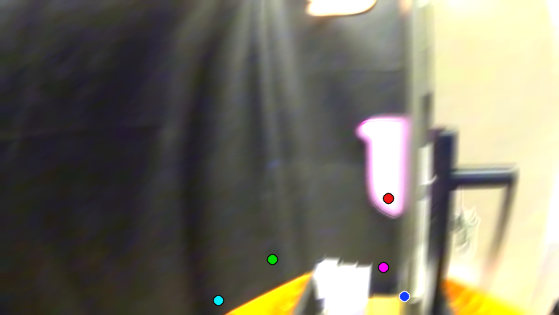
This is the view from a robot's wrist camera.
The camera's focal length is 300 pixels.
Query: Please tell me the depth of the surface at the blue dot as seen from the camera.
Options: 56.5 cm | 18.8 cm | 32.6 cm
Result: 32.6 cm
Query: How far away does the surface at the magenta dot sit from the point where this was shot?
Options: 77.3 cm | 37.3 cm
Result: 77.3 cm
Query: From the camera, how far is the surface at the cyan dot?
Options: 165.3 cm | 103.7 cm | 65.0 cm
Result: 65.0 cm
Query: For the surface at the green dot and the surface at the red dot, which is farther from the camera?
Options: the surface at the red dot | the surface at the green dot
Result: the surface at the green dot
